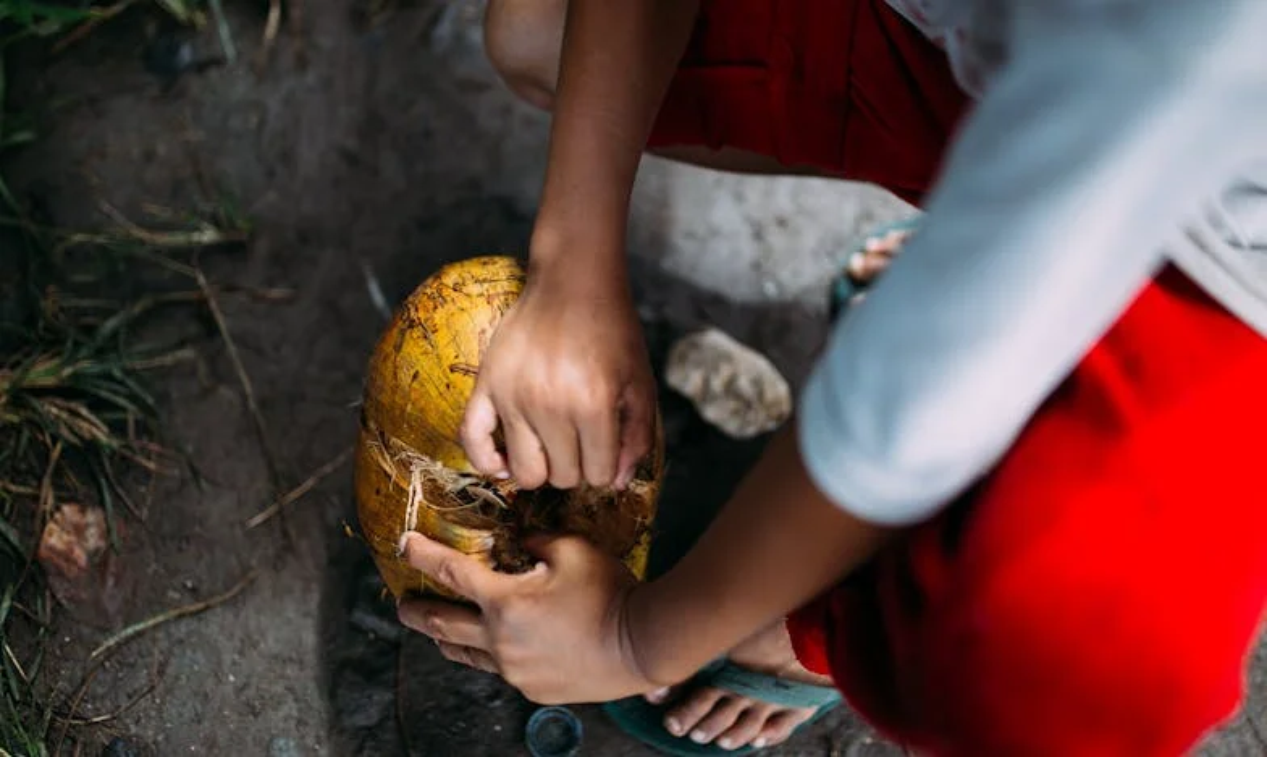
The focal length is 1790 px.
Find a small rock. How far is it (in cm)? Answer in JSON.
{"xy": [729, 384], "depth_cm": 130.7}
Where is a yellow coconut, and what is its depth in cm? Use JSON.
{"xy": [437, 460], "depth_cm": 105.8}
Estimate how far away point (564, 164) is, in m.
0.982
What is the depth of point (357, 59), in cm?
145.3
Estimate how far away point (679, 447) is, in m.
1.309
